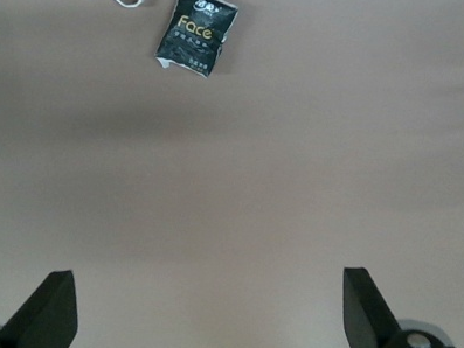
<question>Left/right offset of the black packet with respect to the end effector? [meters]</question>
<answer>The side-to-side move that centers the gripper on the black packet is 0.020m to the left.</answer>
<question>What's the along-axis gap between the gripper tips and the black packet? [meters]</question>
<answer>Measured along the approach axis, the fingertips are short of the black packet by 0.253m.</answer>
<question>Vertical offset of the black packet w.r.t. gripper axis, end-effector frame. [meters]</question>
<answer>The gripper's vertical error to the black packet, expressed in its own frame, is 0.113m up.</answer>
